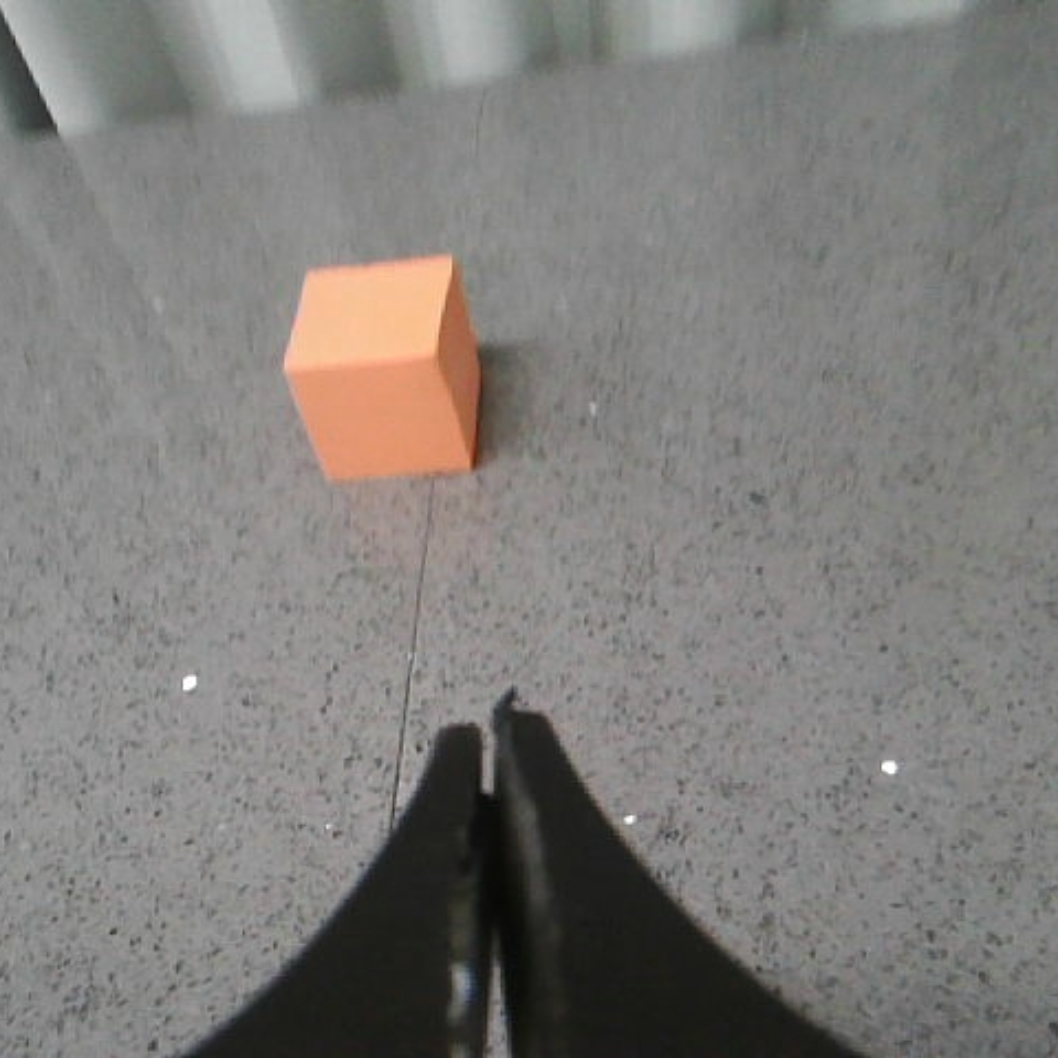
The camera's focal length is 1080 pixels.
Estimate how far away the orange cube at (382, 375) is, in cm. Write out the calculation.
Actual size ≈ 8.5 cm
Edge pixels: (370, 262), (394, 477)
Size in the image = √((394 - 370)² + (477 - 262)²) = 216 px
Distance = focal length · actual size / size in the image = 1080 · 8.5 / 216 = 42.5 cm
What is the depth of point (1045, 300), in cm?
44.1
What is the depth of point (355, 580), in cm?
40.3
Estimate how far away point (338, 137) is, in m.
0.631
